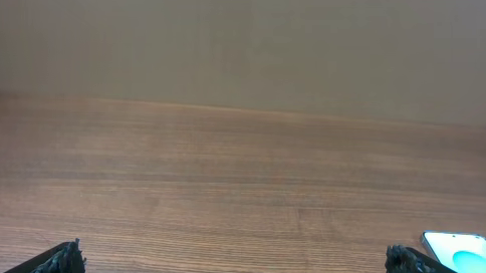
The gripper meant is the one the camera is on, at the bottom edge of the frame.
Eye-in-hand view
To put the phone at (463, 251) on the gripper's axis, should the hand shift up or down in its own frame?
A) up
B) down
B
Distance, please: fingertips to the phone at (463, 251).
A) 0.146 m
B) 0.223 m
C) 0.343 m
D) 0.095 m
C
